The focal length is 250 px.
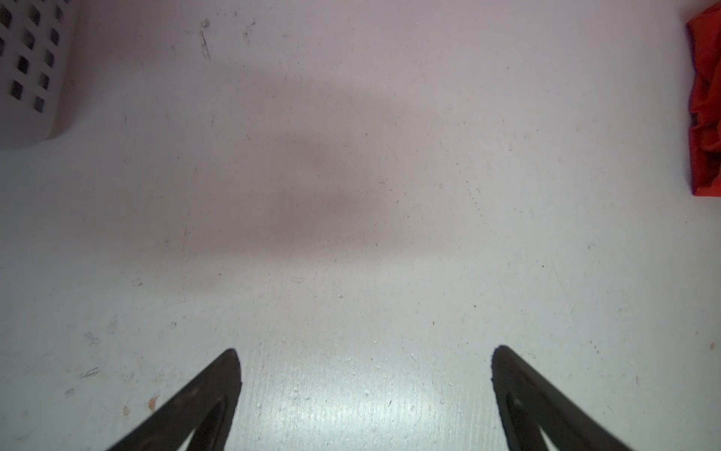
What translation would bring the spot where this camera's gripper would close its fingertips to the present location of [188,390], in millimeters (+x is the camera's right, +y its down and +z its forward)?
(-48, -6, -23)

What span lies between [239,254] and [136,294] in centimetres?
5.6

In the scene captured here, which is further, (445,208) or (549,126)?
(549,126)

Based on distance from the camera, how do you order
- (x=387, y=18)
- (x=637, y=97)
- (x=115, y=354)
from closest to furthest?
(x=115, y=354), (x=387, y=18), (x=637, y=97)

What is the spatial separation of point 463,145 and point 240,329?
19.7 cm

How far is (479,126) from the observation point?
0.658 feet

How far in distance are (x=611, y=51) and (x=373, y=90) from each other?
0.245m

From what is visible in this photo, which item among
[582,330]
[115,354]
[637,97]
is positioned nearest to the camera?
[115,354]

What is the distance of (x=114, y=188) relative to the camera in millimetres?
140

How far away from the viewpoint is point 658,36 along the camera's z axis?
10.10 inches

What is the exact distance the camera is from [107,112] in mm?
141

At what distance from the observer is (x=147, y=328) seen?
0.141 m

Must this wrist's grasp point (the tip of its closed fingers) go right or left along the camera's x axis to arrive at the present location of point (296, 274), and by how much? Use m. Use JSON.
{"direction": "left", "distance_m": 0.041}

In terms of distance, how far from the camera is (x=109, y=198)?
0.140 metres

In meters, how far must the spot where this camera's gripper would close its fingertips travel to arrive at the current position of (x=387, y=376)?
0.094

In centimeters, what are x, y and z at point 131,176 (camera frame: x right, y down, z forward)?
(-13.0, -2.4, 14.3)

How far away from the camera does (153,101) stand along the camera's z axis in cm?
14.7

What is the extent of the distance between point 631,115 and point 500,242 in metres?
0.190

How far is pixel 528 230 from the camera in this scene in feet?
0.678

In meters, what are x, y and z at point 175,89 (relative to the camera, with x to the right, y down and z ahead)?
(-0.110, -0.073, 0.150)

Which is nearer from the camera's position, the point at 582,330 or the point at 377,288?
the point at 377,288

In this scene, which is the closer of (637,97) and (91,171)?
(91,171)

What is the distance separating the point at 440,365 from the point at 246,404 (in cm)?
13.0

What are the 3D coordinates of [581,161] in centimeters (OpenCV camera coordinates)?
(19.7, -5.0, 22.4)

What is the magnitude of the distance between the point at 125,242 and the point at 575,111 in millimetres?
350

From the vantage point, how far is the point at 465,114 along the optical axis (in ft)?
0.649

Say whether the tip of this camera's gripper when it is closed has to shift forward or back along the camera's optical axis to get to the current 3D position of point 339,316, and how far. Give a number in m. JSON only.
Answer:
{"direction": "forward", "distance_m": 0.073}
